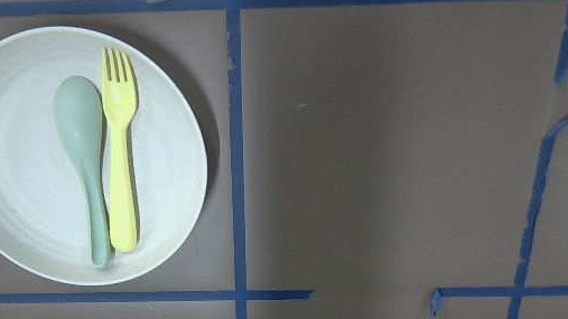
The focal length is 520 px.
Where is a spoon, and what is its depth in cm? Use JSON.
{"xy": [77, 105], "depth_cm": 38.5}
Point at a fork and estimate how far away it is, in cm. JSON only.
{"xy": [118, 73], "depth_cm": 37.9}
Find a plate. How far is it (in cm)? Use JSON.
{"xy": [16, 185], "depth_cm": 41.9}
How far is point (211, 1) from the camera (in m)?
0.369
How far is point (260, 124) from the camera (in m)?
0.401
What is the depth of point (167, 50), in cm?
38.3
